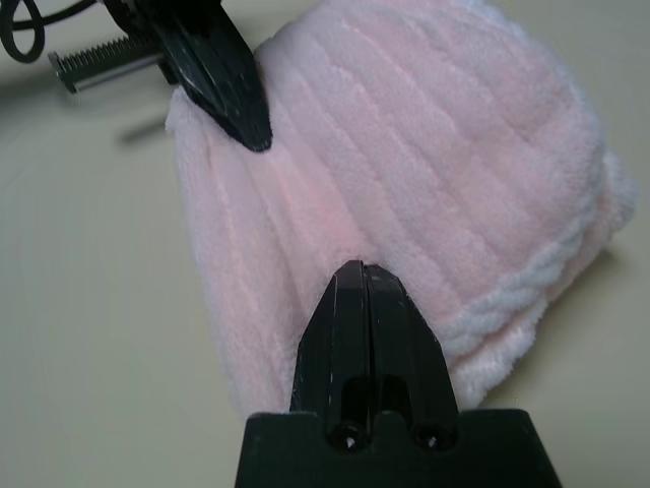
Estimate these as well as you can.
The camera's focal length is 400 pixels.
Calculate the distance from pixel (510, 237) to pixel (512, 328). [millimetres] I get 26 mm.
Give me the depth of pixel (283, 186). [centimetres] About 14.9 cm.
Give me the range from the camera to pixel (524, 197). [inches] Roughly 4.5 in.
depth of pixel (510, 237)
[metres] I'd estimate 0.114 m.
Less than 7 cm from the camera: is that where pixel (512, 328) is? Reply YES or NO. NO.
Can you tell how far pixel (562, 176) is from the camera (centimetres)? About 11.4 cm.
